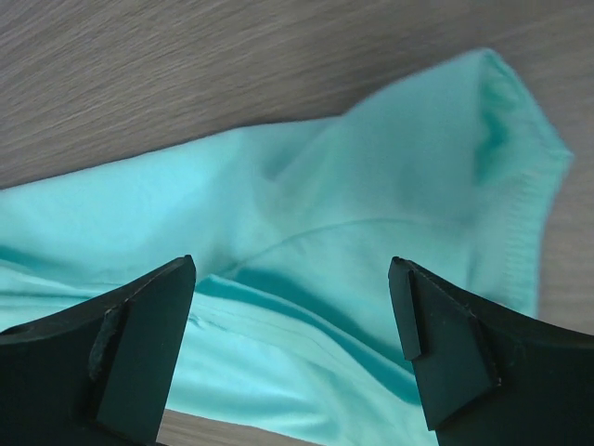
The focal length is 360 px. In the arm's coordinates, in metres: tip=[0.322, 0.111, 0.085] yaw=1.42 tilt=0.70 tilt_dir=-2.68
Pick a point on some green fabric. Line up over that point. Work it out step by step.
Green fabric: pixel (440, 172)
Where the gripper would land: (344, 222)
Error right in the image ≈ 0.048 m
Error up in the image ≈ 0.033 m
Image right, in the arm's axes = (cos(yaw), sin(yaw)) = (cos(1.42), sin(1.42)) = (0.150, 0.989)
Image up, in the arm's axes = (-sin(yaw), cos(yaw)) = (-0.989, 0.150)
Move = error right × image right + error up × image up = 0.048 × (0.150, 0.989) + 0.033 × (-0.989, 0.150) = (-0.025, 0.052) m
Goal = tip + move = (0.322, 0.111) + (-0.025, 0.052) = (0.297, 0.163) m
Distance to move = √((-0.025)² + 0.052²) = 0.058 m
Lined up before moving (within 0.02 m)? 0.058 ≥ 0.02, so no
